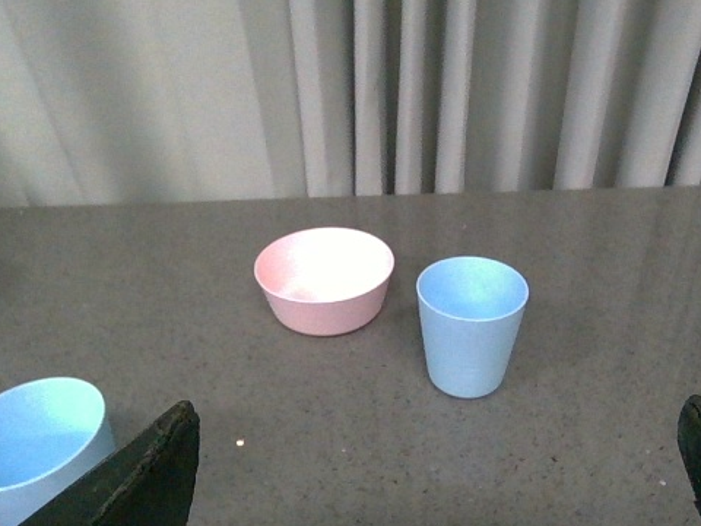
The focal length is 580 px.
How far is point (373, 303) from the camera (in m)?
0.489
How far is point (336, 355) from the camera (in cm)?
47.2
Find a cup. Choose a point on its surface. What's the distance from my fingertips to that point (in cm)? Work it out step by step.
Where the fingertips would meet: pixel (434, 415), depth ≈ 10.0 cm
Cup: pixel (470, 295), depth ≈ 44.7 cm
Ahead = object depth - fingertip depth = 44.7 - 10.0 = 34.7 cm
Right of the fingertips ≈ 5.5 cm
Down from the fingertips ≈ -1.4 cm
Straight-line distance = √(ahead² + right² + down²) = √(34.7² + 5.5² + (-1.4)²) = 35.2 cm
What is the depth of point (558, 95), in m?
0.693
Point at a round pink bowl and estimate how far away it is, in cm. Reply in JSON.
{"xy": [322, 276], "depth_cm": 56.1}
